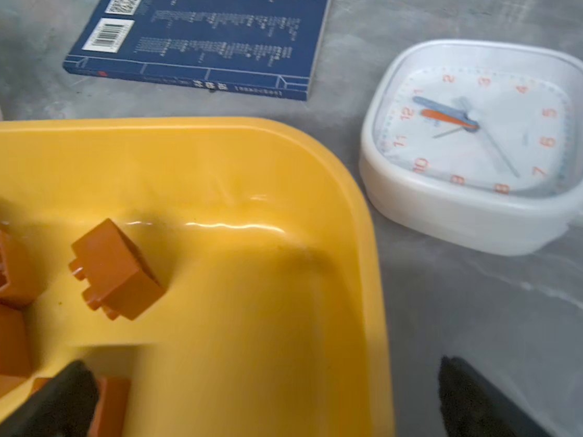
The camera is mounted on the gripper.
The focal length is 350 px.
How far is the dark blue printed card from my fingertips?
Roughly 24.4cm.
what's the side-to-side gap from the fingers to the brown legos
Something like 6.5cm to the left.
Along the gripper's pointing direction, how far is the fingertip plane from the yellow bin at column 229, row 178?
8.1cm along the approach axis.
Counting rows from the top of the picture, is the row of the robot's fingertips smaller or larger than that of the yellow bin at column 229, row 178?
The row number is larger for the robot's fingertips.
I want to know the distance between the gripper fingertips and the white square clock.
The gap is 13.0cm.
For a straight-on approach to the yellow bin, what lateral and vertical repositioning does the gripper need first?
Roughly 1.7cm to the left and 1.8cm up.
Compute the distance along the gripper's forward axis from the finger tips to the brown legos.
Roughly 5.4cm.
